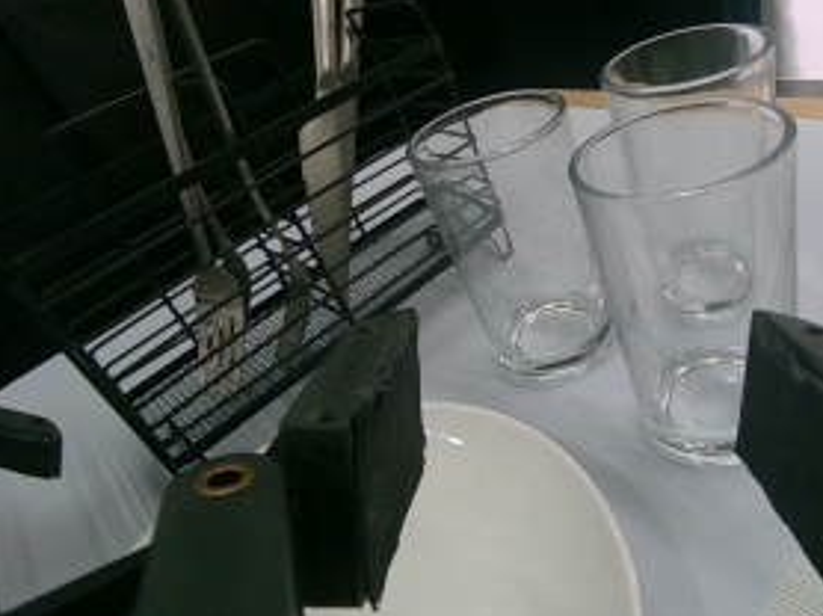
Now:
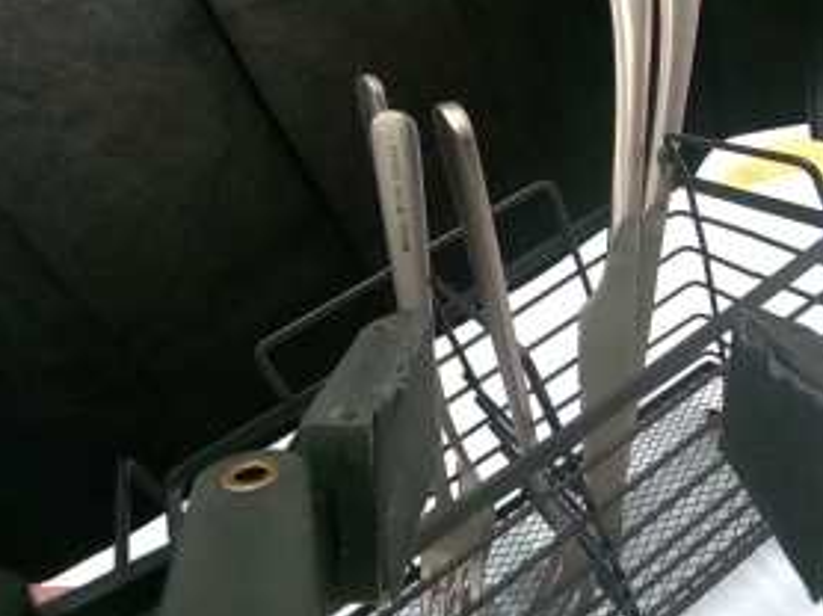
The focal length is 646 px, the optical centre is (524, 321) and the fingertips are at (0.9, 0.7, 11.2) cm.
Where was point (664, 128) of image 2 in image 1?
[349, 6]
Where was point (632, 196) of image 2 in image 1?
[330, 57]
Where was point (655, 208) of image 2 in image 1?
[349, 66]
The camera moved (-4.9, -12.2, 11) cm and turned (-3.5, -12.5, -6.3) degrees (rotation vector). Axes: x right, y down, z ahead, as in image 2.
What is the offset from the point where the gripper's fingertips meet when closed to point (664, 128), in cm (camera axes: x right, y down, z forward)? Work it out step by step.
Match in image 1: (349, 6)
Lens distortion: small
Corrected for the turn = (349, 6) rotated by (3.5, 12.5, 6.3) degrees = (528, -44)
Disparity in y = -44 − 128 = -172 px
Pixels from centre = -44 − 321 = -365 px
Depth = (focal length × move down − pixels from centre × move ahead) / disparity = (646 × (-12.2) − (-365) × 11) / (-172) = (-7881.2 − (-4015)) / (-172) = -3866.2 / (-172) = 22.5 cm
Right of the camera = (x − centre x) × depth / focal length = (664 − 524) × 22.5 / 646 = 4.9 cm
Down from the camera = (y − centre y) × depth / focal length = (128 − 321) × 22.5 / 646 = -6.7 cm
From the fingertips = (right, down, depth) − fingertips = (4.9, -6.7, 22.5) − (0.9, 0.7, 11.2) = (4.0, -7.4, 11.3) cm
Between the fingers? no
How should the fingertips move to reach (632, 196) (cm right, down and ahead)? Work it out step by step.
Match in image 1: (330, 57)
Lens distortion: small
Corrected for the turn = (330, 57) rotated by (3.5, 12.5, 6.3) degrees = (505, 8)
Disparity in y = 8 − 196 = -188 px
Pixels from centre = 8 − 321 = -313 px
Depth = (focal length × move down − pixels from centre × move ahead) / disparity = (646 × (-12.2) − (-313) × 11) / (-188) = (-7881.2 − (-3443)) / (-188) = -4438.2 / (-188) = 23.6 cm
Right of the camera = (x − centre x) × depth / focal length = (632 − 524) × 23.6 / 646 = 3.9 cm
Down from the camera = (y − centre y) × depth / focal length = (196 − 321) × 23.6 / 646 = -4.6 cm
From the fingertips = (right, down, depth) − fingertips = (3.9, -4.6, 23.6) − (0.9, 0.7, 11.2) = (3.0, -5.3, 12.4) cm
Between the fingers? no
